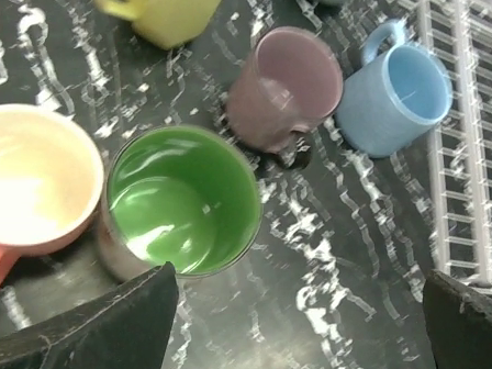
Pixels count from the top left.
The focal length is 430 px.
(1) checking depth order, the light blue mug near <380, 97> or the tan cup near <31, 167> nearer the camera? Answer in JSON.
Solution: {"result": "tan cup"}
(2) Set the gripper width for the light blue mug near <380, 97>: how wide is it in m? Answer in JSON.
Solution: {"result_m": 0.126}
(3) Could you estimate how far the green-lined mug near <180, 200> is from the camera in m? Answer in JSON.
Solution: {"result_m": 0.375}
